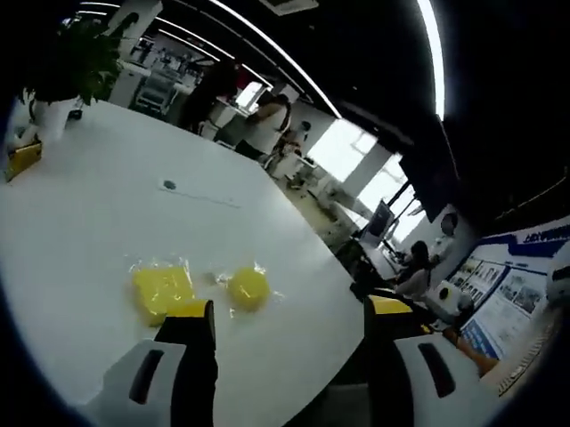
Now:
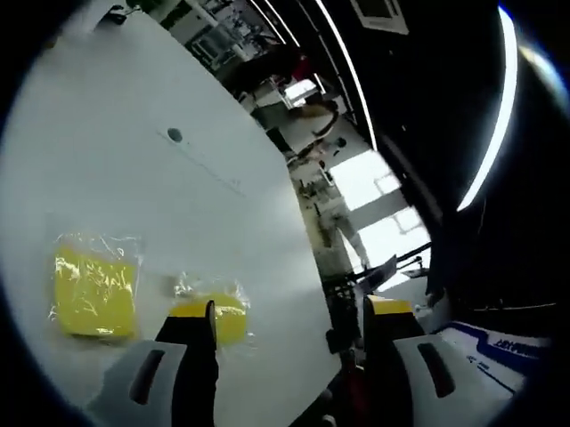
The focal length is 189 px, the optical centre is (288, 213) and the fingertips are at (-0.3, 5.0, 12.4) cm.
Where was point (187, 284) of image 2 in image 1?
[221, 274]
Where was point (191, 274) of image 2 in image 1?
[221, 267]
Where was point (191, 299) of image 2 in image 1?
[227, 282]
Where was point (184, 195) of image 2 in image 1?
[197, 221]
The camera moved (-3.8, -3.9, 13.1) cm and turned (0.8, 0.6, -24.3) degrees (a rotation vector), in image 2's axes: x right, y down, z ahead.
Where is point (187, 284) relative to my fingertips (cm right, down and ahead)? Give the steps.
In image 1: (221, 274)
Lens distortion: too large to triangulate
Depth by eye: about 22.3 cm
Right of the camera: about -14.1 cm
Down from the camera: about 9.9 cm
From the fingertips = (right, down, depth) - fingertips = (-14.1, 9.9, 22.3) - (-0.3, 5.0, 12.4) = (-13.8, 4.9, 9.9) cm
If I closed now, would that point be between the fingertips? no
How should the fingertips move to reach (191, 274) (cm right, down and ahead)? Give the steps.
In image 1: (221, 267)
Lens distortion: too large to triangulate
Depth by eye: about 23.8 cm
Right of the camera: about -14.2 cm
Down from the camera: about 8.9 cm
From the fingertips = (right, down, depth) - fingertips = (-14.2, 8.9, 23.8) - (-0.3, 5.0, 12.4) = (-13.9, 3.9, 11.4) cm
If I closed now, would that point be between the fingertips? no
